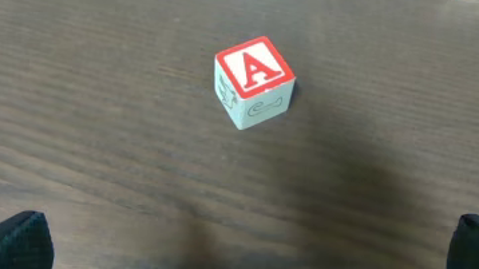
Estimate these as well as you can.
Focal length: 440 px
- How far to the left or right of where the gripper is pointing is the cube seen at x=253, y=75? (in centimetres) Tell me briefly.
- From here, 0.4 centimetres to the right.
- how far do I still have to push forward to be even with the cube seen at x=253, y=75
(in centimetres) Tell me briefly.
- 11.6 centimetres in the pointing direction.
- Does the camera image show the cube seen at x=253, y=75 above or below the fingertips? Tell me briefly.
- In the camera image, the cube seen at x=253, y=75 is above the fingertips.
